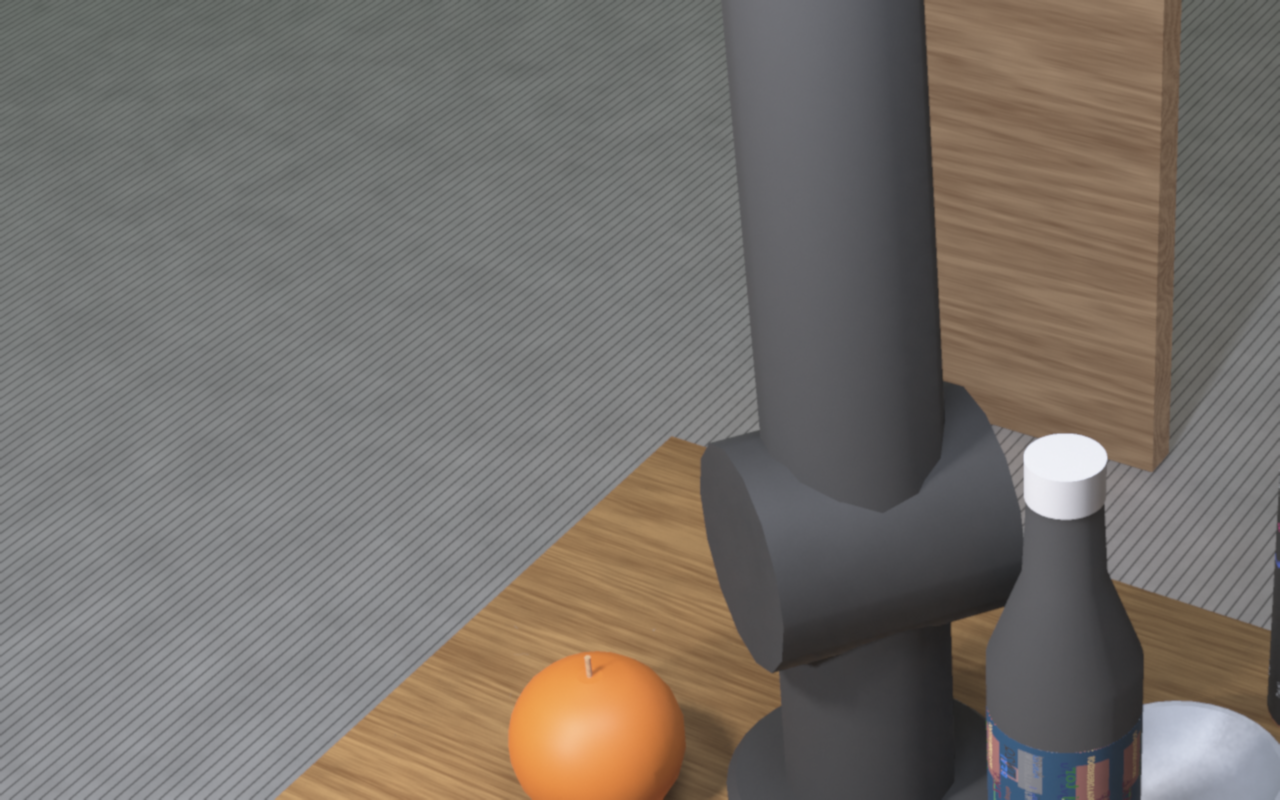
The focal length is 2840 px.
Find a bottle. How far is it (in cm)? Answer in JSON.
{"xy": [1064, 645], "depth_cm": 105.5}
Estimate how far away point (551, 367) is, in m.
2.75
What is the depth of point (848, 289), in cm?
102.7
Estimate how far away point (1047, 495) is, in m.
1.03
